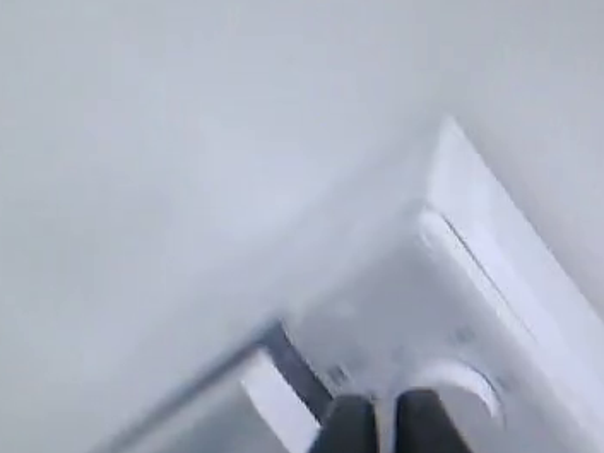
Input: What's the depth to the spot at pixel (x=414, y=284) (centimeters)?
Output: Around 34.5cm.
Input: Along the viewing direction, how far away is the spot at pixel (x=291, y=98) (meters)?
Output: The depth is 0.647m.
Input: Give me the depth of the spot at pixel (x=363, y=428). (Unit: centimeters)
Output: Approximately 10.3cm.
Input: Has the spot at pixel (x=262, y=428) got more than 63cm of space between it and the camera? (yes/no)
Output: No
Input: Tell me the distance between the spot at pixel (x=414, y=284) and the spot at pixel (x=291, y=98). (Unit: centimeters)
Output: Just about 33.1cm.
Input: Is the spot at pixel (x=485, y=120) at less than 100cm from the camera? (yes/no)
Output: Yes
